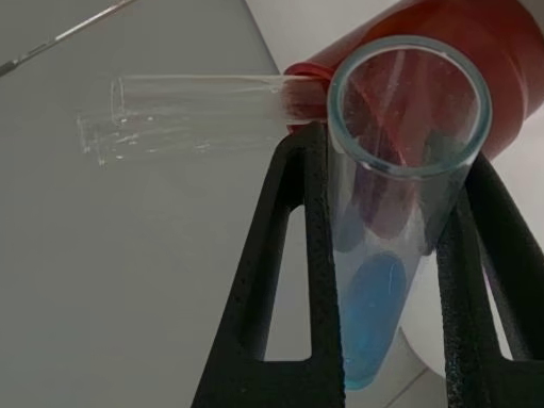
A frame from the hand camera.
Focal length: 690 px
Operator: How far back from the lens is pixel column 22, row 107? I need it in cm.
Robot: 42.2 cm
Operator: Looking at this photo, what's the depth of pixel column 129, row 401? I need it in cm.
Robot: 50.1 cm
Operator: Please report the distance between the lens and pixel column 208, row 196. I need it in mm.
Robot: 493 mm
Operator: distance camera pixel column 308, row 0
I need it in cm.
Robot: 40.3 cm
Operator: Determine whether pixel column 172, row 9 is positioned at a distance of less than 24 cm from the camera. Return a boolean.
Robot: false
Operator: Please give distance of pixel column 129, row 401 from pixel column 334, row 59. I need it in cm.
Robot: 33.1 cm
